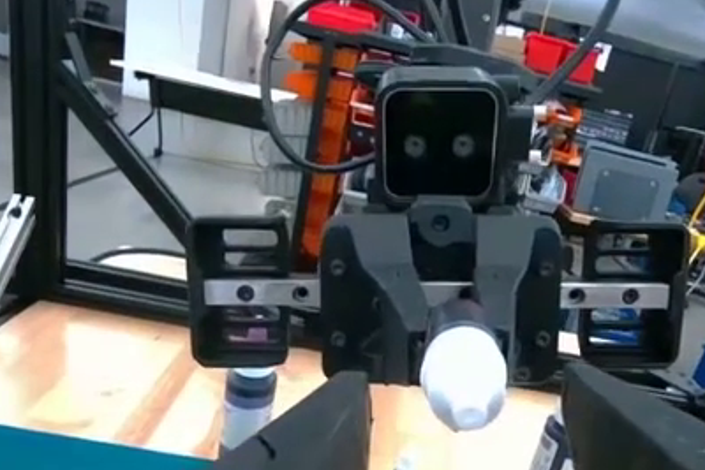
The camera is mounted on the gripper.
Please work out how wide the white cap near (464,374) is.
1.7 cm.

